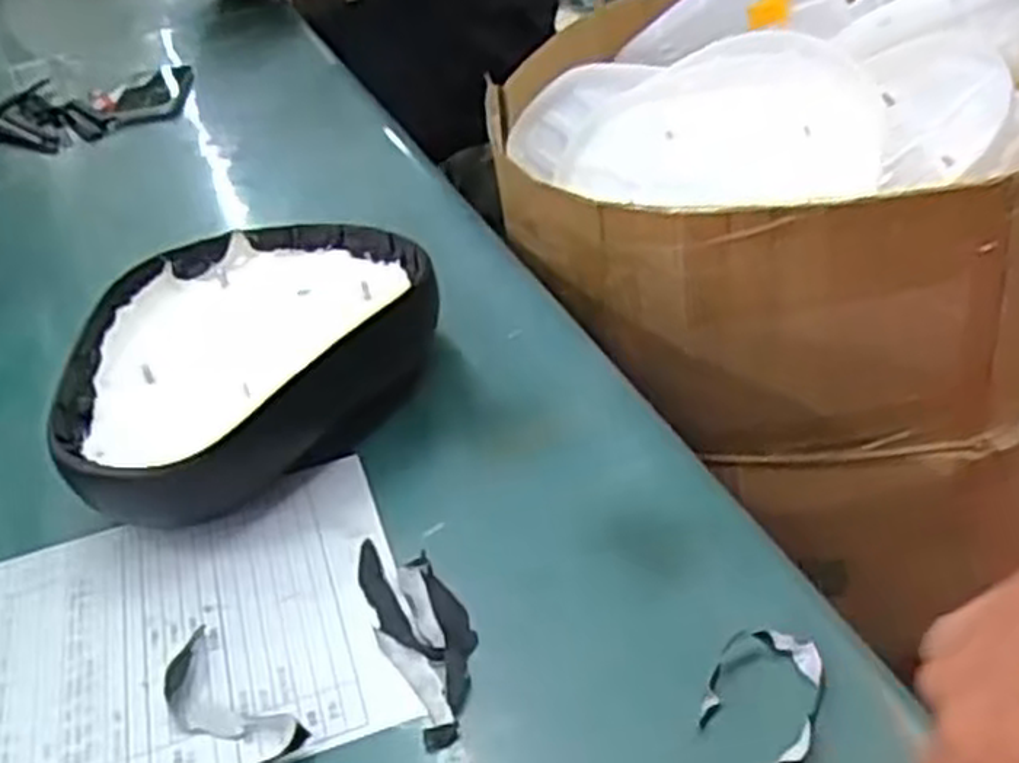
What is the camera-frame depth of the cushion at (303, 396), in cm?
70.2
